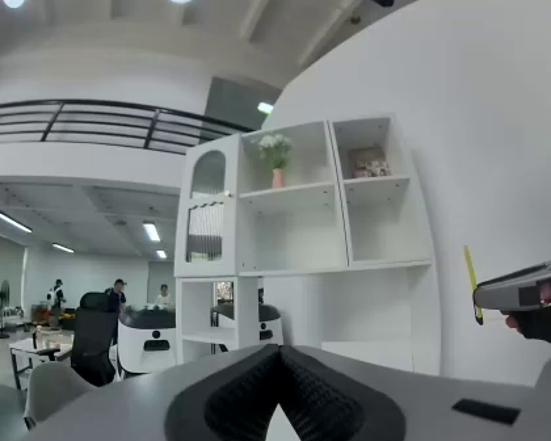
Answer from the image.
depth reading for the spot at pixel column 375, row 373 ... 6.5 centimeters
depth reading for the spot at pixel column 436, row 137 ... 77.6 centimeters
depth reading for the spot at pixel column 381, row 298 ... 90.5 centimeters
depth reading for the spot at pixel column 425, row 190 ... 79.5 centimeters
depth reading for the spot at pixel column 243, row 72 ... 346.1 centimeters
